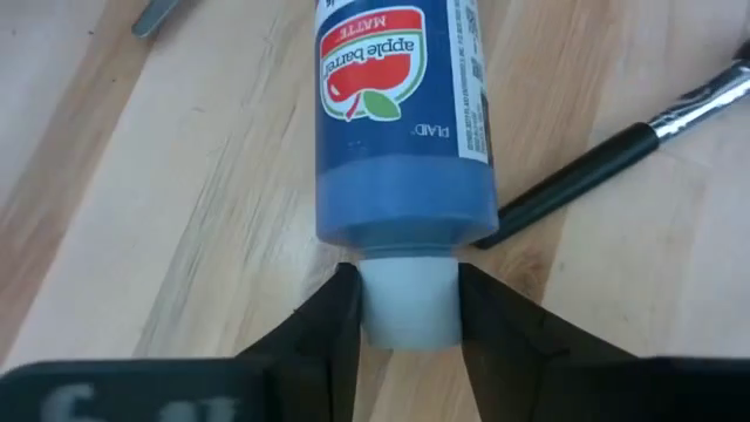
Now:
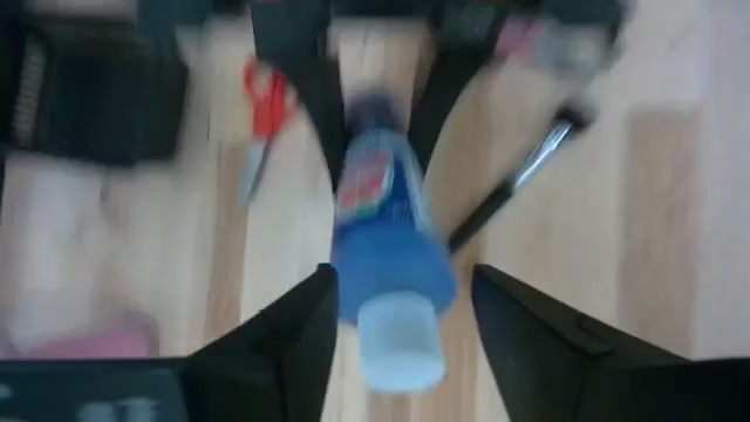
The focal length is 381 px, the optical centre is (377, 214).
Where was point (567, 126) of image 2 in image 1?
out of view
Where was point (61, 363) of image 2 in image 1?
on the gripper
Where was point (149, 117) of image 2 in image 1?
out of view
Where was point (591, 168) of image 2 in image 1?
out of view
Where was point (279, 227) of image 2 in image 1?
[185, 110]
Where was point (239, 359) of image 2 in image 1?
on the gripper
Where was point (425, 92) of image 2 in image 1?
moved
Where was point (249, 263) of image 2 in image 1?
[105, 158]
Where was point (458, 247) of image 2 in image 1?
[513, 230]
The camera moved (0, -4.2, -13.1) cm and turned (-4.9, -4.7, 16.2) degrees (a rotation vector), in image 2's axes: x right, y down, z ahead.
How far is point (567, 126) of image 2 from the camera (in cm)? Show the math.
Same point in image 1: out of view, so can't triangulate
Estimated depth ~ 24.9 cm
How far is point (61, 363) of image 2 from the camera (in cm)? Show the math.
Same point in image 1: it moves with the camera, so can't triangulate
Estimated depth ~ 3.4 cm
